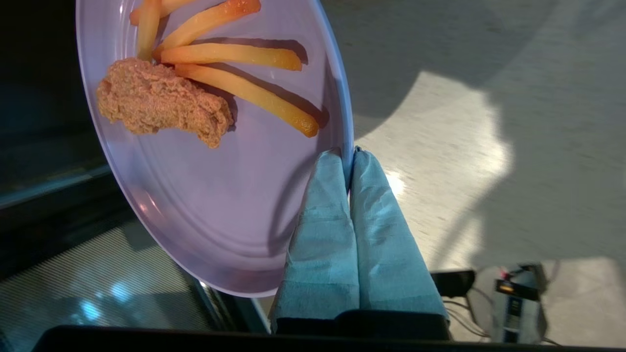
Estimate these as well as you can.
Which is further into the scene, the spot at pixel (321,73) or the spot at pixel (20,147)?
The spot at pixel (20,147)
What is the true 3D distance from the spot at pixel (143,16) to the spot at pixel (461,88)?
Around 0.196 m
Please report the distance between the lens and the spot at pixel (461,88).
Around 0.210 m
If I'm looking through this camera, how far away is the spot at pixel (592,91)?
Around 0.175 m
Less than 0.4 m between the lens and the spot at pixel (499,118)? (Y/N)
Y
